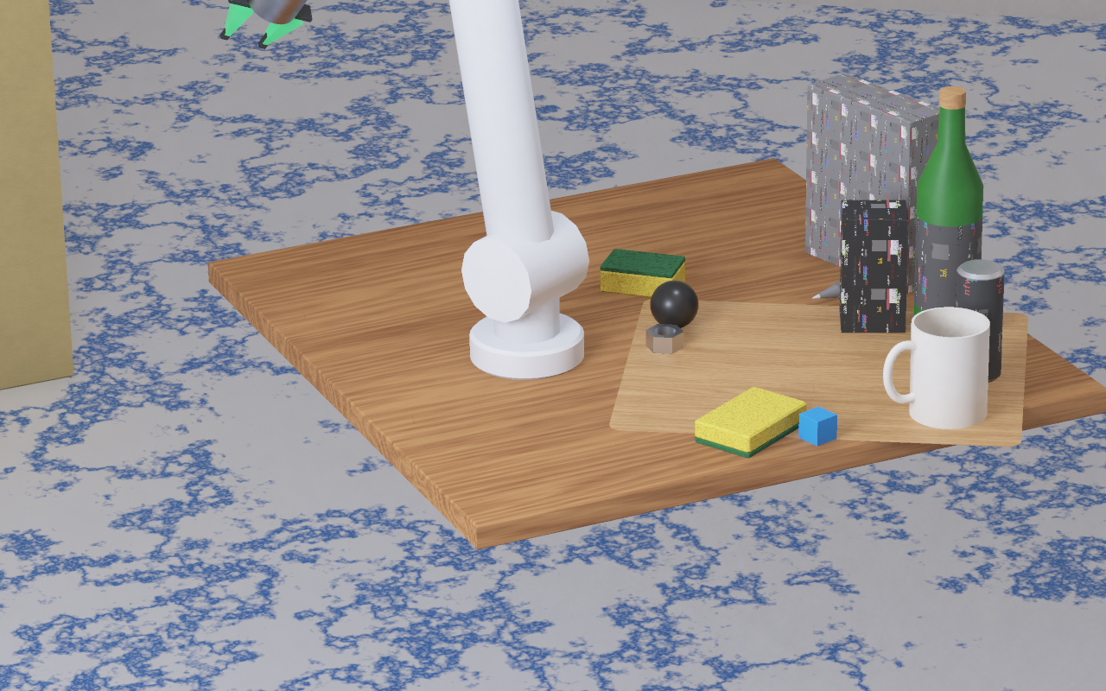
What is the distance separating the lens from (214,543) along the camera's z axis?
596.6cm

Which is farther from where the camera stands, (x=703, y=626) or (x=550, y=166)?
(x=550, y=166)

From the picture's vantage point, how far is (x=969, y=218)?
181.57 inches

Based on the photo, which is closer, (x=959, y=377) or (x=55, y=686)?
(x=959, y=377)

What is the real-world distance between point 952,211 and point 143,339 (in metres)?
2.354

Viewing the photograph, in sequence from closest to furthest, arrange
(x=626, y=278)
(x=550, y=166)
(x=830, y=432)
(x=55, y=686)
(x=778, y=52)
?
(x=830, y=432)
(x=626, y=278)
(x=55, y=686)
(x=550, y=166)
(x=778, y=52)

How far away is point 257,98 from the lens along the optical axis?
770.0 centimetres

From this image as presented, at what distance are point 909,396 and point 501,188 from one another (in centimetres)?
51.4

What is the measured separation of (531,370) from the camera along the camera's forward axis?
4.594m

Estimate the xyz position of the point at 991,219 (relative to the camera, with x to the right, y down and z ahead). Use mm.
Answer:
(770, -221, 7089)

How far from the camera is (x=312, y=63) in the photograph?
7879 mm

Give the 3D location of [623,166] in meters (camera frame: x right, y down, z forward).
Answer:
(0.128, -0.326, 7.350)

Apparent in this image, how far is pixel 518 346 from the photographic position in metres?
4.603

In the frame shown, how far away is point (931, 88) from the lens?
7702mm

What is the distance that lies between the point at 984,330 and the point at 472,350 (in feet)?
1.969

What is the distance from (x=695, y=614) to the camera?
18.829 feet

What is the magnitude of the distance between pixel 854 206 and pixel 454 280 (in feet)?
1.674
